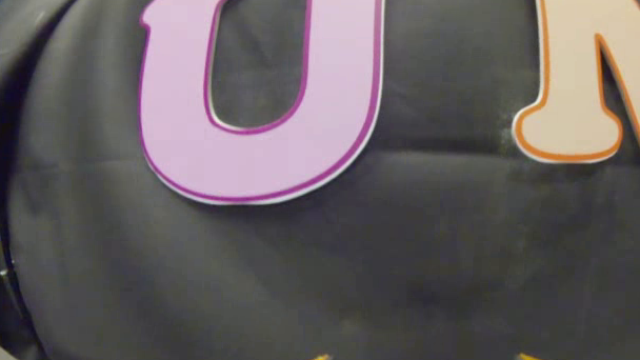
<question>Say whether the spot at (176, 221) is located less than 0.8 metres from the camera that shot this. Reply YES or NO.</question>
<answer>YES</answer>
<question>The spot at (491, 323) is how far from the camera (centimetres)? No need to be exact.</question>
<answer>26 centimetres</answer>
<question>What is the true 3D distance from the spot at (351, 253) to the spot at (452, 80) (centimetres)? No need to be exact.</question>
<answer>19 centimetres</answer>
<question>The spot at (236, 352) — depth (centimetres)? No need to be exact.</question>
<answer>31 centimetres</answer>
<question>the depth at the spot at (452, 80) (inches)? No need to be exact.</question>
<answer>10 inches</answer>
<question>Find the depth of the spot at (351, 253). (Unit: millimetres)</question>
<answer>284 millimetres</answer>
